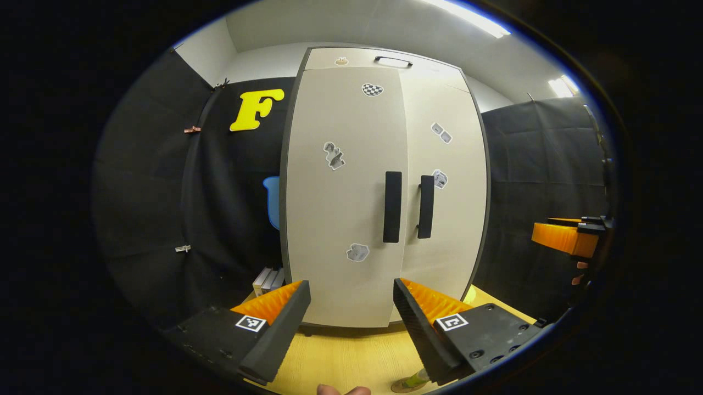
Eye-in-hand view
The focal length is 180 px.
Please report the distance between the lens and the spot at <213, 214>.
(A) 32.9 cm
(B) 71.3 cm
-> (B)
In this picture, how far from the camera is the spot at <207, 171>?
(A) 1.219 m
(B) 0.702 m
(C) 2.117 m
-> (B)
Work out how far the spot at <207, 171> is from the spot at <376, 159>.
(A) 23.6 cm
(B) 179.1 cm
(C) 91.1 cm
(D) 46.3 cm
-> (C)
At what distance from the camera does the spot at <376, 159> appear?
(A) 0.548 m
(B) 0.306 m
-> (B)
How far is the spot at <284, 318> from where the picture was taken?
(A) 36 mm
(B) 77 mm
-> (B)
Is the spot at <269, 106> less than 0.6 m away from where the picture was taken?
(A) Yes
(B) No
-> (B)
